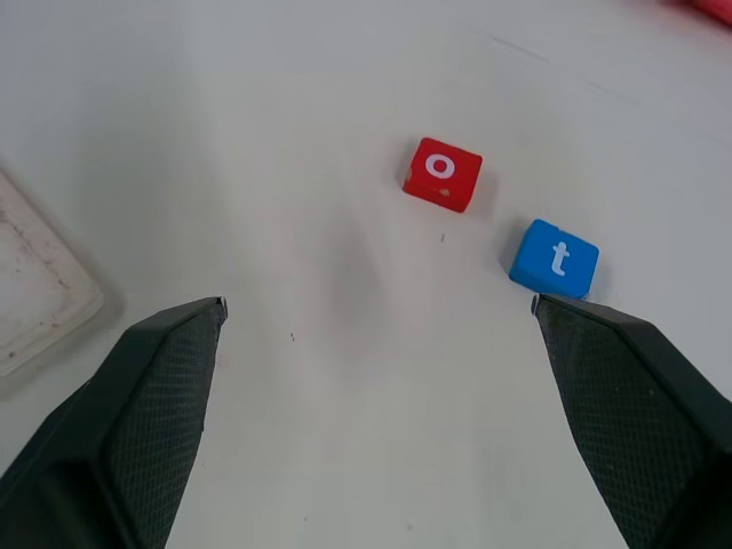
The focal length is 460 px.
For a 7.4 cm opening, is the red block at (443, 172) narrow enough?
yes
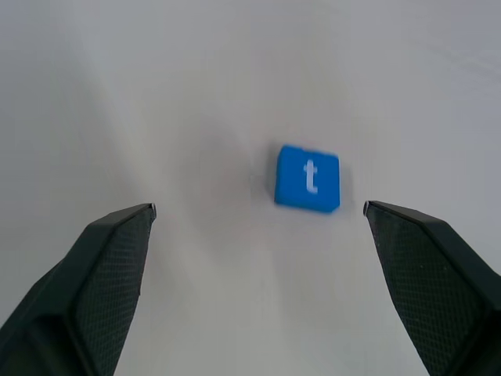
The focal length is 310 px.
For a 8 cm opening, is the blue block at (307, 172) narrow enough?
yes
